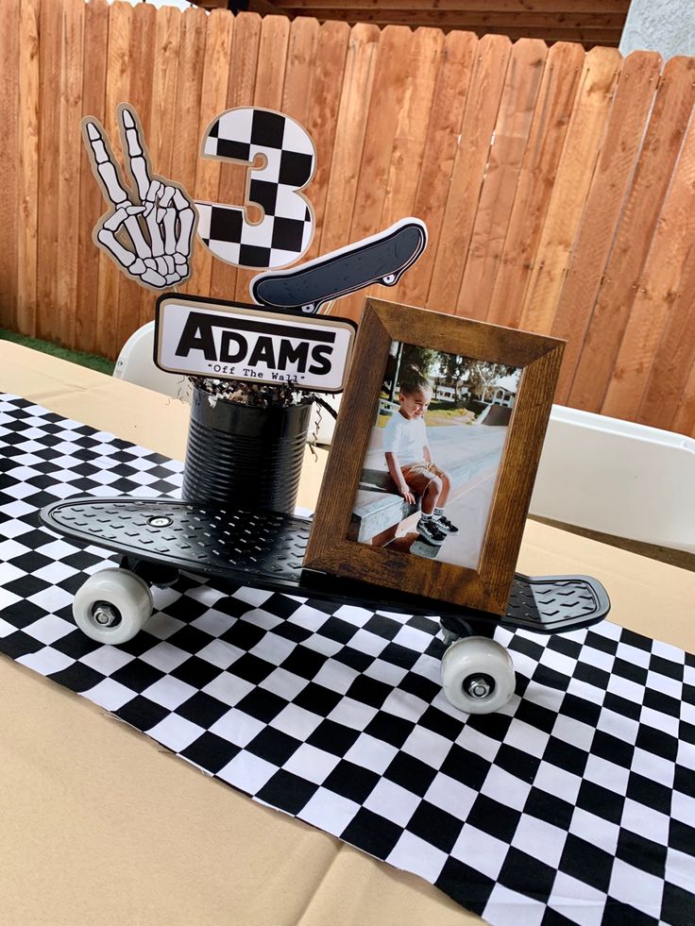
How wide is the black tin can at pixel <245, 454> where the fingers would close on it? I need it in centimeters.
9.7
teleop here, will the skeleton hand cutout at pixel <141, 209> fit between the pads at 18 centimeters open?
Yep
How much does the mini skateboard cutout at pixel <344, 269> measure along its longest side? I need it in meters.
0.152
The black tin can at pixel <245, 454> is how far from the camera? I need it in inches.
29.1
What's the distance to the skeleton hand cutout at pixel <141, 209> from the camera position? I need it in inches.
29.7
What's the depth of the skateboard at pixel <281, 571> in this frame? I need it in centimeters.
67.7
